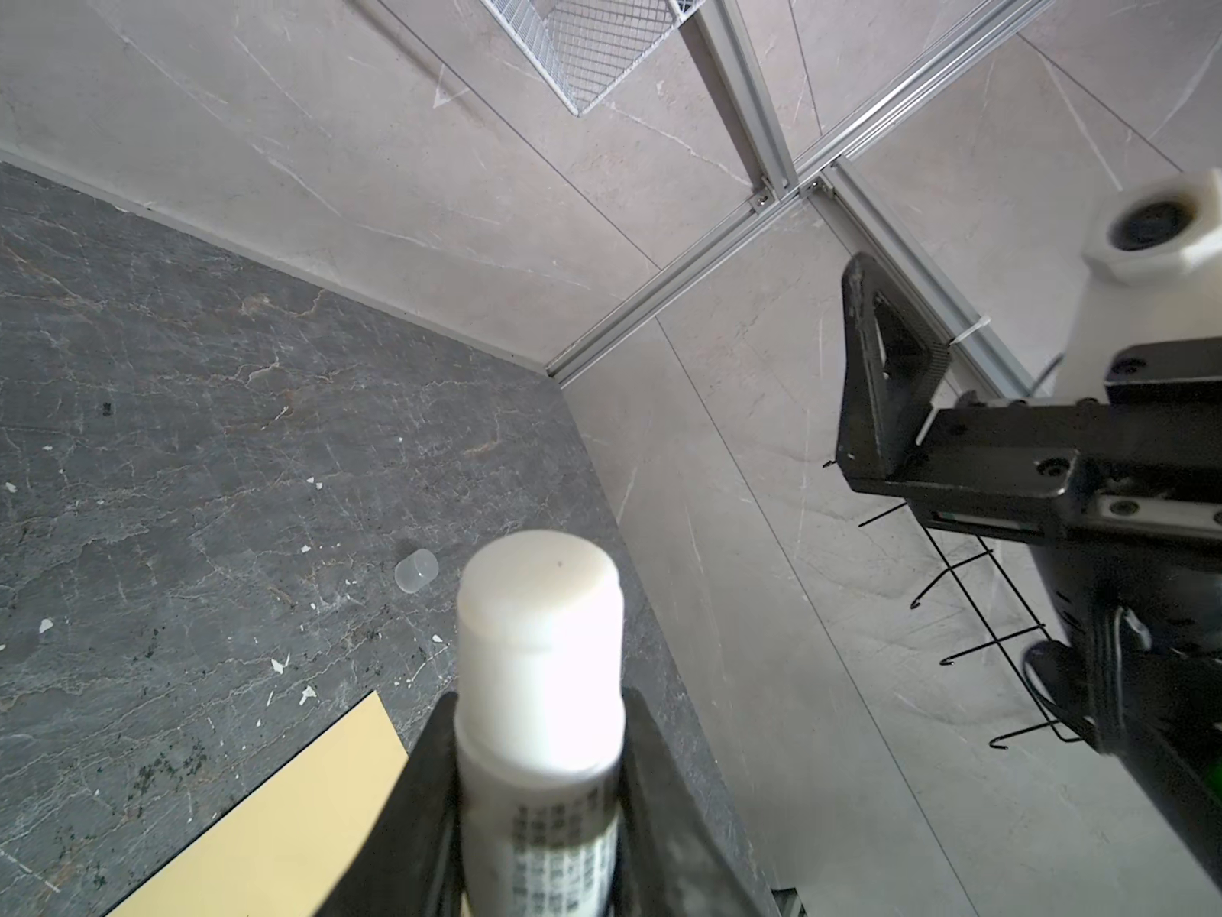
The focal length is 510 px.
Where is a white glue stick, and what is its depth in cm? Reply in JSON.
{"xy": [540, 603], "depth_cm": 6.5}
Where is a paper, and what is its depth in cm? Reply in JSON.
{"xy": [265, 864], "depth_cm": 25.8}
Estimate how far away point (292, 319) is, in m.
0.46
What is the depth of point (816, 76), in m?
0.58
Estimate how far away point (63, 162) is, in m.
0.36
